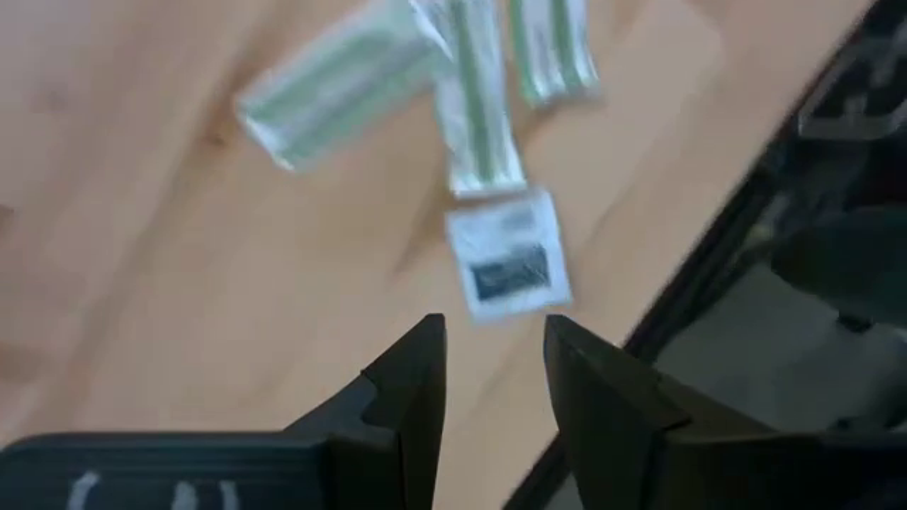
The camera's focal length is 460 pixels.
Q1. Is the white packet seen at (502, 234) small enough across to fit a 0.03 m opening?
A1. No.

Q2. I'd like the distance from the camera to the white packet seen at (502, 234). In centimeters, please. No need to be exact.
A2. 23 cm.

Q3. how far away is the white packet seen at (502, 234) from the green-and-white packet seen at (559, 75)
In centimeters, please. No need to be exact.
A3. 8 cm.

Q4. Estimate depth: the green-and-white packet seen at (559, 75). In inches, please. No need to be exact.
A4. 8 in.

